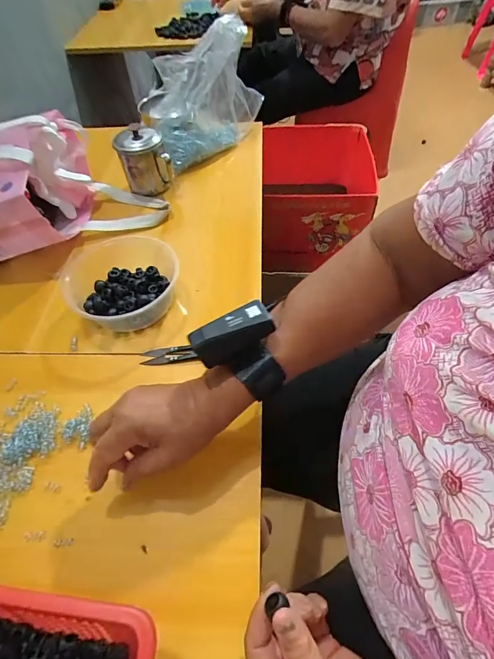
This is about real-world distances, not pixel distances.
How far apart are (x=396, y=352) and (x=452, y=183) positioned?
11.8 centimetres

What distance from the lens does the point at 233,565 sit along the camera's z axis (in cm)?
32.0

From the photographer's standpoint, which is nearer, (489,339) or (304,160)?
(489,339)

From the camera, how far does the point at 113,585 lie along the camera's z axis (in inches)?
12.43

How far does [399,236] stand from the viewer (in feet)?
1.031

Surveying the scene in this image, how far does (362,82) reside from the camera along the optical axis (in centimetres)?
124.1

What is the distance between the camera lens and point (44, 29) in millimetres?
919

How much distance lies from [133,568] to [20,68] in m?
1.198

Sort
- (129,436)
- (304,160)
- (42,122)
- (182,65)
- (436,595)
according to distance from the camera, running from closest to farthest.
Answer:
1. (436,595)
2. (129,436)
3. (42,122)
4. (182,65)
5. (304,160)

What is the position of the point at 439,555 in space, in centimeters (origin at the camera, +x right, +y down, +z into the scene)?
(10.8, 12.7, 20.4)

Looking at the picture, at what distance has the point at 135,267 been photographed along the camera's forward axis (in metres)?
0.519

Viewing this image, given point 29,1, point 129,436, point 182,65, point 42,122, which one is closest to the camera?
point 129,436

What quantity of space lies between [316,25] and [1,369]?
4.316 ft

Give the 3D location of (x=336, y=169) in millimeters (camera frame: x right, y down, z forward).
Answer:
(294, -525, 1193)

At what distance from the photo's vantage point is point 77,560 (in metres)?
0.327

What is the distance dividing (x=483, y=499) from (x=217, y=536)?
229mm

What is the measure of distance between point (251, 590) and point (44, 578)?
181 mm

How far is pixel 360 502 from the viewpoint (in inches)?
11.93

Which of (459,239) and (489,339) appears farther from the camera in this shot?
(459,239)

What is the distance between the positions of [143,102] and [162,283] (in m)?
0.459

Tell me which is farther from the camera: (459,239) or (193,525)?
(193,525)

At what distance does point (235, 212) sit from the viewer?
772mm

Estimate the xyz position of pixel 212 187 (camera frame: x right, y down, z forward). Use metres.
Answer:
(-0.070, -0.282, 0.724)
